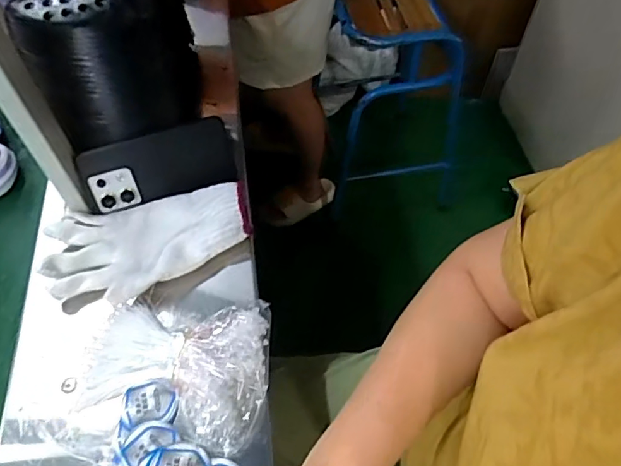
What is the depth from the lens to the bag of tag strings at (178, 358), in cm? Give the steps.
Edges: (72, 391), (267, 389)
True size across the view ≈ 17.7 cm
Apparent size = sqrt((267 - 72)^2 + (391 - 389)^2) = 195 px
Focal length ≈ 500 px
Distance from the camera = focal length * true size / apparent size = 500 * 17.7 / 195 = 45.4 cm
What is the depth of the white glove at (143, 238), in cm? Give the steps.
Edges: (38, 269), (247, 231)
True size across the view ≈ 22.2 cm
Apparent size = sqrt((247 - 38)^2 + (269 - 231)^2) = 212 px
Distance from the camera = focal length * true size / apparent size = 500 * 22.2 / 212 = 52.4 cm
